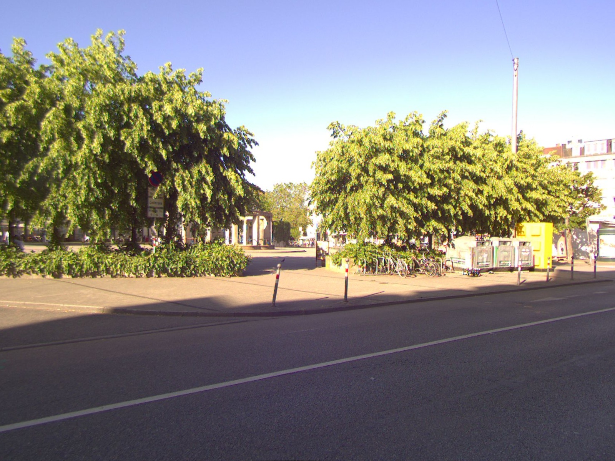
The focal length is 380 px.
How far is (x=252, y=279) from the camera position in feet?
41.6

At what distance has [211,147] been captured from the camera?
14.1 meters

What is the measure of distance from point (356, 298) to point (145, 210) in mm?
8065

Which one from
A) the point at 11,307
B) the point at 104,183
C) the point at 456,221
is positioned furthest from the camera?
the point at 456,221

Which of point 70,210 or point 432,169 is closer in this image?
point 70,210

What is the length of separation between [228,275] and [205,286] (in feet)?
8.27

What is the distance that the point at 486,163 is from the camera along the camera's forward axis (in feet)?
60.9

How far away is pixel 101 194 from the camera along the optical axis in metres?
12.6

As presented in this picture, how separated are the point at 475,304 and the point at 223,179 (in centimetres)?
954

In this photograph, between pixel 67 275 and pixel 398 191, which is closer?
pixel 67 275

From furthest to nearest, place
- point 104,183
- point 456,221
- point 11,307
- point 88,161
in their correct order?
point 456,221, point 104,183, point 88,161, point 11,307

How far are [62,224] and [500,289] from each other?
48.2 feet

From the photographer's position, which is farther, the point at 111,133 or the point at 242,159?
the point at 242,159

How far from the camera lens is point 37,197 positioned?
469 inches

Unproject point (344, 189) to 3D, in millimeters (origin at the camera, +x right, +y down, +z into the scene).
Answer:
(1597, -1730, 16736)

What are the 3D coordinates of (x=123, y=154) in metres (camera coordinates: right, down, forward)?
(-6.07, -2.41, 12.31)

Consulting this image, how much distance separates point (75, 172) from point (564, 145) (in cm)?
8675

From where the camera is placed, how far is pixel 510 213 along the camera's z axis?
65.8ft

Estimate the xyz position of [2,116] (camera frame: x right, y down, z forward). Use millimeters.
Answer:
(-9305, -3349, 11259)

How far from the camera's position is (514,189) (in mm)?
19911

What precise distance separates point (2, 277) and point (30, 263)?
87 centimetres

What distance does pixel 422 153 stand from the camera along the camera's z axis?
17155 millimetres

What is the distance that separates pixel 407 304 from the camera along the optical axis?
9291mm
